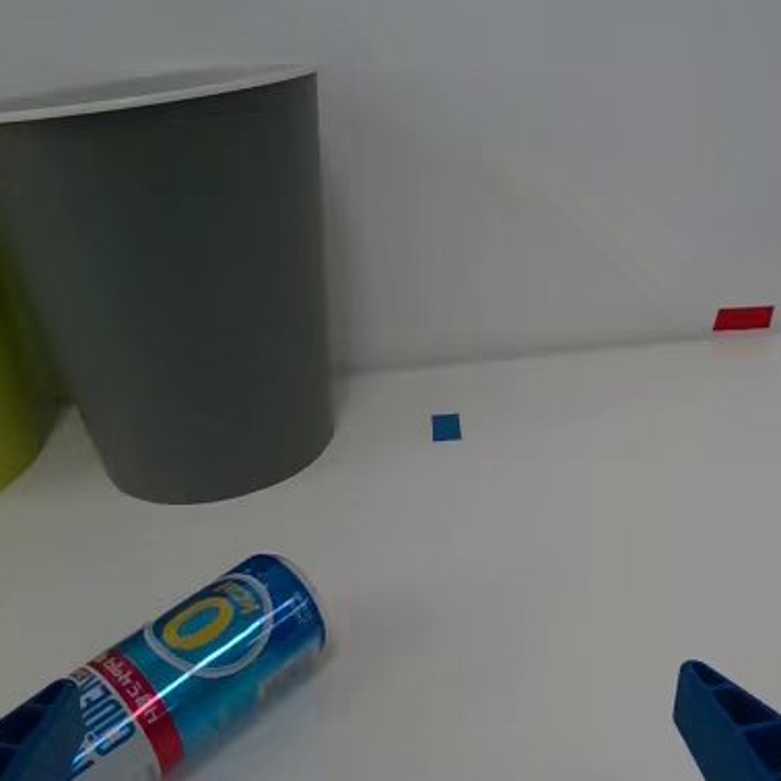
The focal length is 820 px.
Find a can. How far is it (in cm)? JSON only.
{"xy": [207, 668], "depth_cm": 31.1}
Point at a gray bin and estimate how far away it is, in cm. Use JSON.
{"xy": [176, 264], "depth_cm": 41.2}
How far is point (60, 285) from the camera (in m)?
0.422
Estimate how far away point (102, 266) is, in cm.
40.8
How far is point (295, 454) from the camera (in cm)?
51.0
